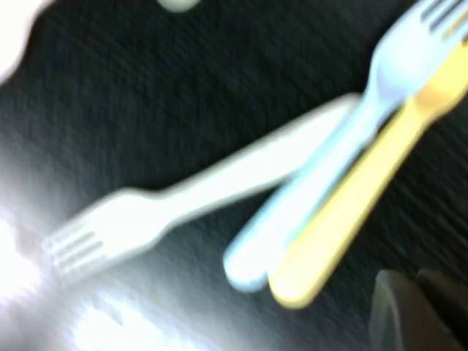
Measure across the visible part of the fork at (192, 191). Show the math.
Real size: about 15.4 cm
Edges: (50, 258), (335, 125)
Apparent size = sqrt((335 - 50)^2 + (258 - 125)^2) = 315 px
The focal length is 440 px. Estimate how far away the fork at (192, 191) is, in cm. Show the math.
Depth = focal length * real size / apparent size = 440 * 15.4 / 315 = 21.5 cm
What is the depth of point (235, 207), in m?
0.215
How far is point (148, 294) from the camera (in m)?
0.228
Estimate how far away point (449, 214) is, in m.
0.222
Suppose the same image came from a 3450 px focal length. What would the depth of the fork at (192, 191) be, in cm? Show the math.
Depth = focal length * real size / apparent size = 3450 * 15.4 / 315 = 168.7 cm
